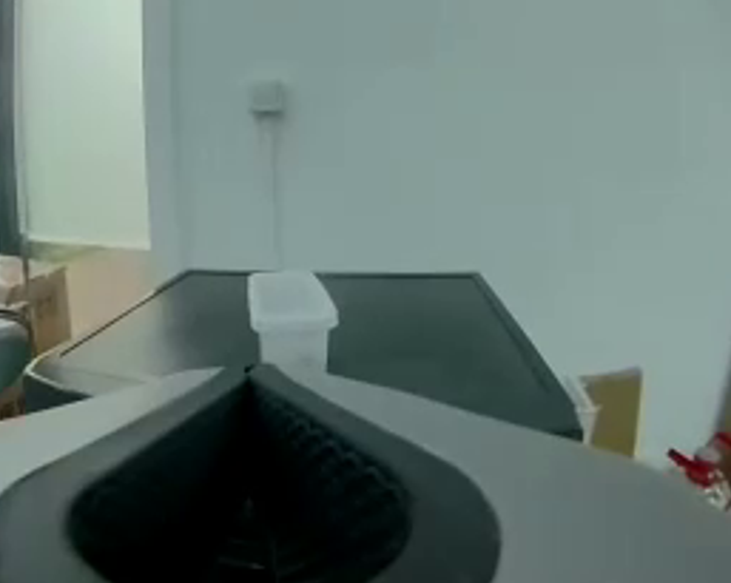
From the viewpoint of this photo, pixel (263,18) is 94.7 cm away.
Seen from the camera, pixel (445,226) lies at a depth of 111.9 cm.
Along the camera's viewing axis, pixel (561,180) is 106.9 cm out.
